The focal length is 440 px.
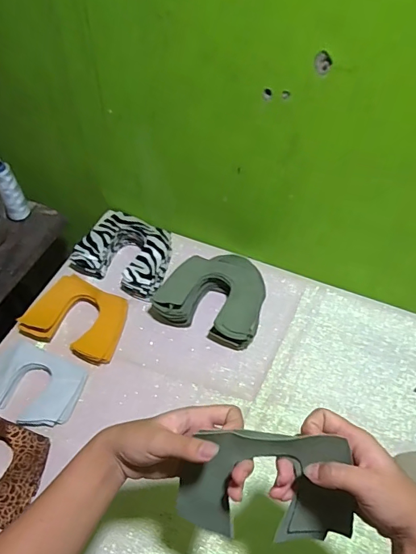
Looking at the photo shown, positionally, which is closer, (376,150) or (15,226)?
(376,150)

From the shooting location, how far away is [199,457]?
314 millimetres

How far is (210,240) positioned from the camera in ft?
2.781

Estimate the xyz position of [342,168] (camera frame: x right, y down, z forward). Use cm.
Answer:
(18.0, -13.7, 66.5)

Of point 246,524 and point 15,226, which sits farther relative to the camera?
point 15,226

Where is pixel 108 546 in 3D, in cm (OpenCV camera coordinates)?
(-12.9, 35.3, 51.0)

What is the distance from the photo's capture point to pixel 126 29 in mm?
675

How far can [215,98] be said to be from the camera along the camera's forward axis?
0.682 meters

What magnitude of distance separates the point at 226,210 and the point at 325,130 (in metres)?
0.211

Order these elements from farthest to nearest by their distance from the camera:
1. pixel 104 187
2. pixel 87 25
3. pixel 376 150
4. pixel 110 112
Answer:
1. pixel 104 187
2. pixel 110 112
3. pixel 87 25
4. pixel 376 150

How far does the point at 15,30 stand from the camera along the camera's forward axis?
0.776m

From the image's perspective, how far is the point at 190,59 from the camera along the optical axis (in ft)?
2.163

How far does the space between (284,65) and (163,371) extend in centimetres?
43.6

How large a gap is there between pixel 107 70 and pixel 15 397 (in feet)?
1.702

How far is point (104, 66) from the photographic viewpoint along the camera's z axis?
0.731 metres

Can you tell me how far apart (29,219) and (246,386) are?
0.578 m

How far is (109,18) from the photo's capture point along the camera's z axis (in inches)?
26.59

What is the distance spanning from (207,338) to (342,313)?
235 mm

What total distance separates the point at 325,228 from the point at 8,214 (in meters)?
0.609

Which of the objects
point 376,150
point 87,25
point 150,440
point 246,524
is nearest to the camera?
point 150,440

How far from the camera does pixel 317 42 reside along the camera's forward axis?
1.899 ft

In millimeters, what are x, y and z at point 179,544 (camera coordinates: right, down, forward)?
(-36, 350, 518)

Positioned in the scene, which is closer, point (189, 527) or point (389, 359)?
point (189, 527)
